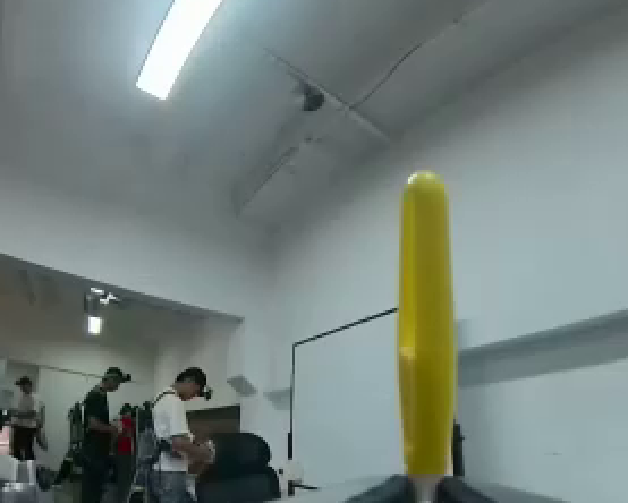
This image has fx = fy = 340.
Depth of the spot at (189, 223) from the viewer? Measure in meters.
=> ~3.51 m.
If you stretched a string from the spot at (556, 320) straight to the spot at (608, 277), how long would it be? Measure in meters.
=> ~0.30 m.
For the log: distance between the spot at (363, 338) and the spot at (141, 268)? Measure in meters.
=> ~2.21 m.
